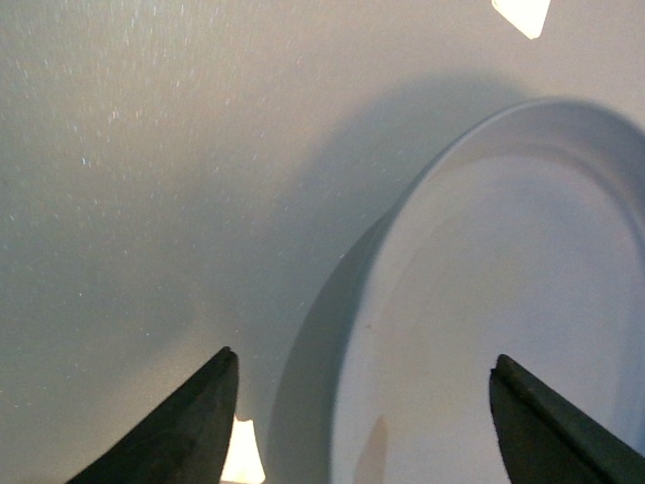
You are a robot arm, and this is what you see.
Does the plate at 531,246 appear on the left or right relative to the tool tip?
(a) right
(b) left
Answer:
a
Give me the range from the camera to the plate.
(a) 16.7 centimetres
(b) 31.6 centimetres
Answer:
a
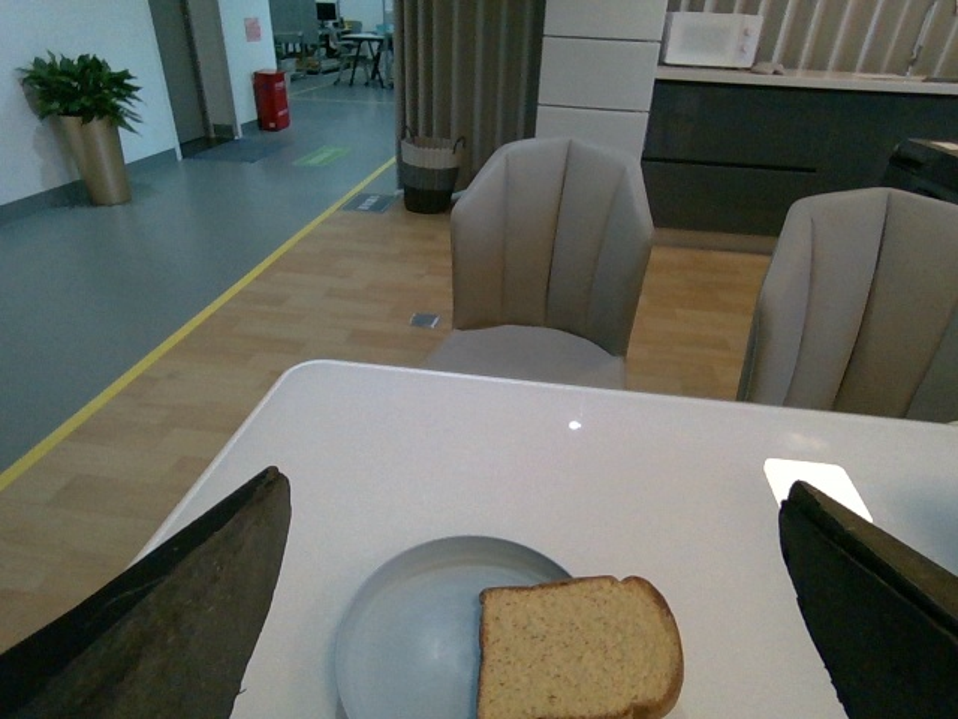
Does the plate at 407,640 appear on the left or right relative to the tool tip?
(a) left
(b) right
Answer:
a
Give me the range from the camera to the bread at 574,647.
(a) 84.3 centimetres
(b) 30.0 centimetres
(c) 59.7 centimetres
(d) 42.3 centimetres
Answer:
d
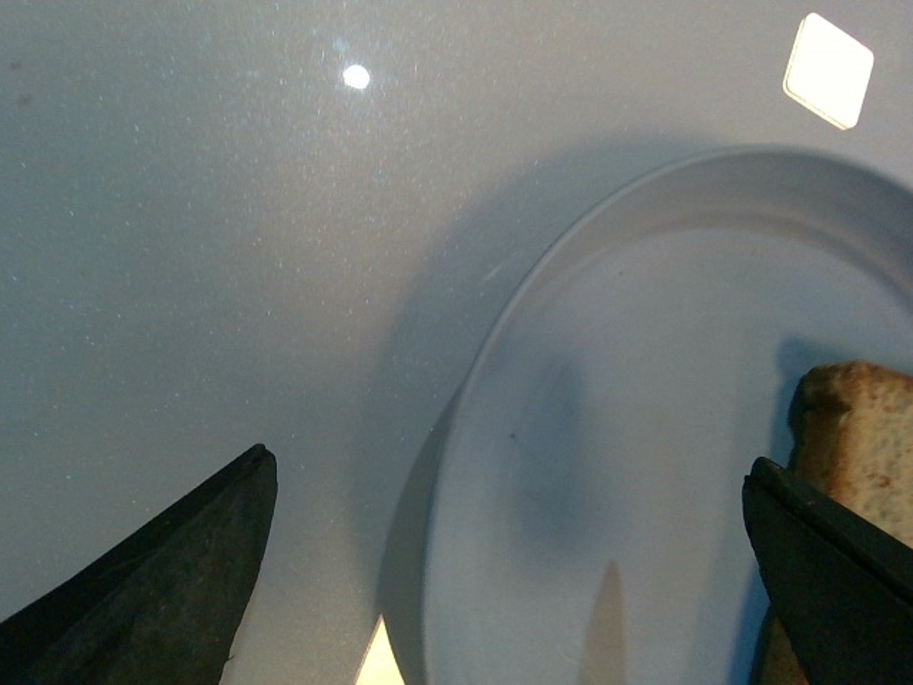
Does the plate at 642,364 appear on the left or right relative to the tool tip?
(a) left
(b) right
Answer:
b
Give me the range from the camera to the plate.
(a) 15.3 centimetres
(b) 7.2 centimetres
(c) 3.4 centimetres
Answer:
a
